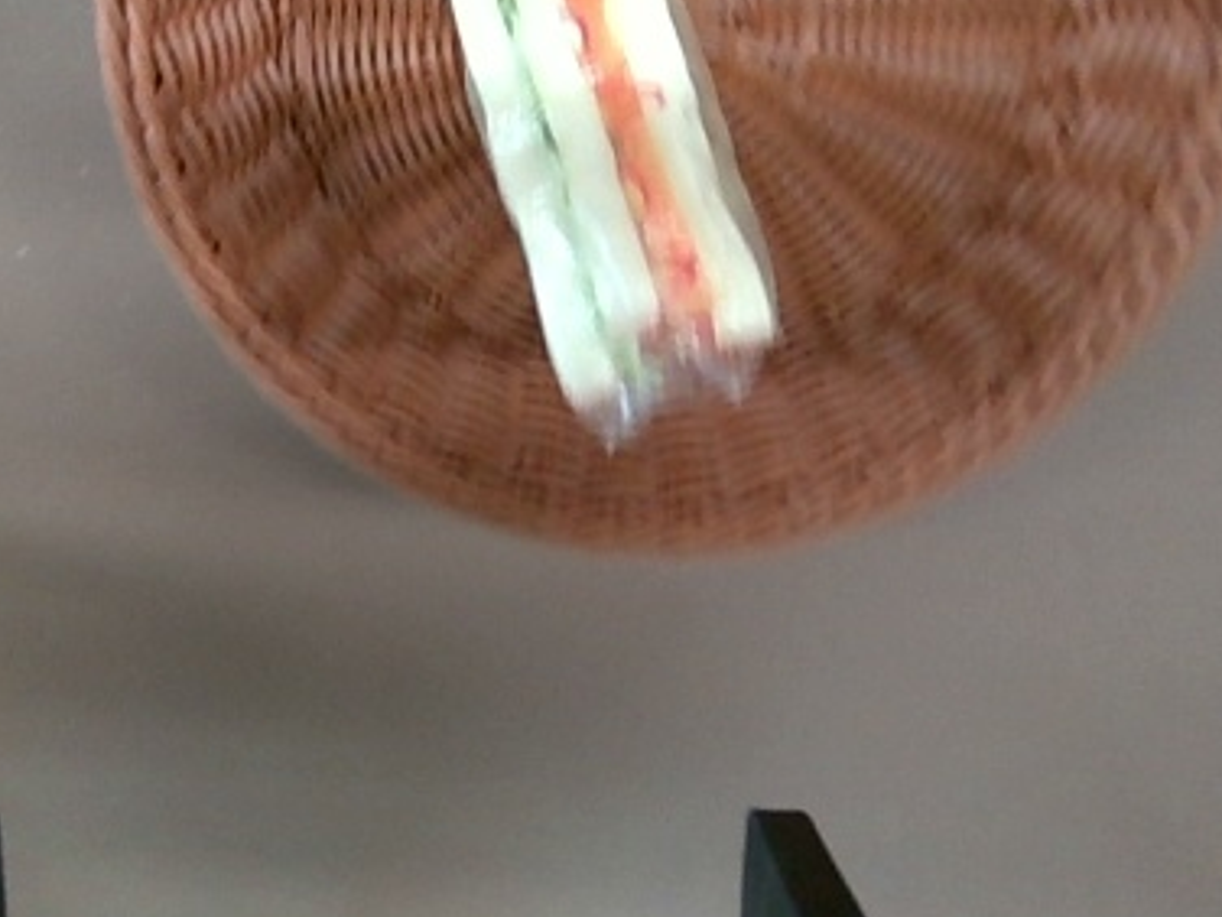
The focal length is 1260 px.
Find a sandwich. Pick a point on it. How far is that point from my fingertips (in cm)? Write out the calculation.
Where the fingertips would meet: at (383, 827), depth ~ 16.3 cm
Sandwich: at (599, 115), depth ~ 28.9 cm
Ahead = object depth - fingertip depth = 28.9 - 16.3 = 12.6 cm
Right of the fingertips ~ 4.0 cm
Down from the fingertips ~ -12.3 cm
Total distance = sqrt(ahead**2 + right**2 + down**2) = sqrt(12.6**2 + 4.0**2 + (-12.3)**2) = 18.1 cm
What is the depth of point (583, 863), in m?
0.49
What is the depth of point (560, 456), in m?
0.38
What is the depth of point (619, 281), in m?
0.27
